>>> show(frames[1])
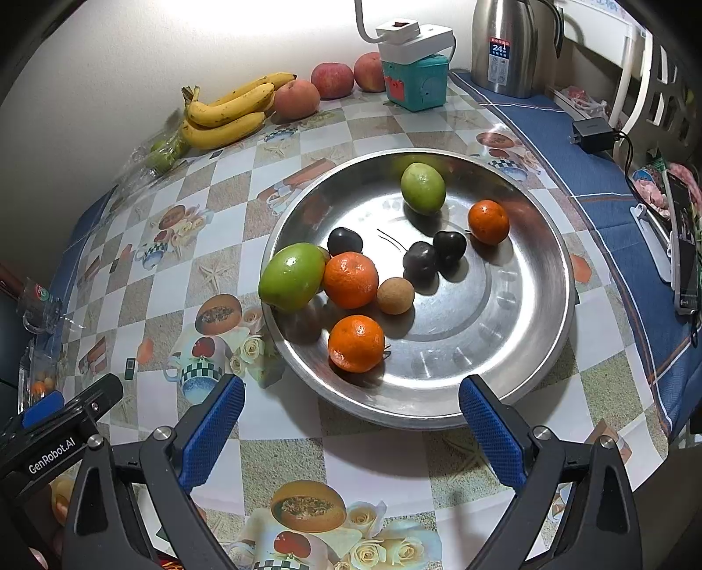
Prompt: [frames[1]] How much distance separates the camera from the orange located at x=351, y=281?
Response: The orange located at x=351, y=281 sits about 17.6cm away.

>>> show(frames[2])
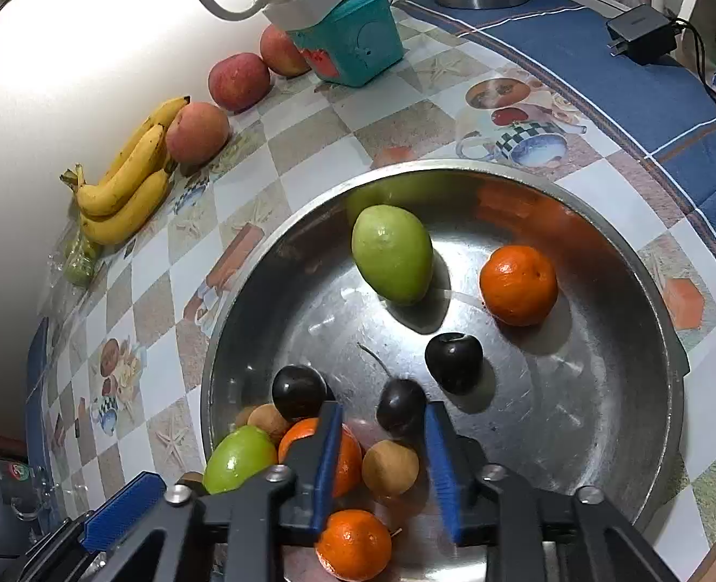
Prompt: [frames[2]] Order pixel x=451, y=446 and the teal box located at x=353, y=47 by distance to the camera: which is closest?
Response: Pixel x=451, y=446 is nearer.

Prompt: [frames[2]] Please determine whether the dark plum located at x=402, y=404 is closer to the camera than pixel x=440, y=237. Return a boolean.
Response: true

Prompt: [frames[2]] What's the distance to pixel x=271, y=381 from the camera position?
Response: Estimated at 18.7cm.

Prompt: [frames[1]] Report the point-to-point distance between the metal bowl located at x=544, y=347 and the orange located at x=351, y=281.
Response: 13.7cm

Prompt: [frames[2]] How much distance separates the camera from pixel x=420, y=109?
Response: Approximately 22.6cm.

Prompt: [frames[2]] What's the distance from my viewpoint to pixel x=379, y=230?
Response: Approximately 15.5cm.

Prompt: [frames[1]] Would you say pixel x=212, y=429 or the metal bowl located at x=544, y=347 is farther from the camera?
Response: The metal bowl located at x=544, y=347, by depth.

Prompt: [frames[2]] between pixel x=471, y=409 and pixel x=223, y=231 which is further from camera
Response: It would be pixel x=223, y=231.

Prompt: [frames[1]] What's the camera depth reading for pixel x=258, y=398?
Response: It's roughly 18.7cm from the lens.

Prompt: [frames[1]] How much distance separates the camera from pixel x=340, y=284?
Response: Close to 17.7cm.

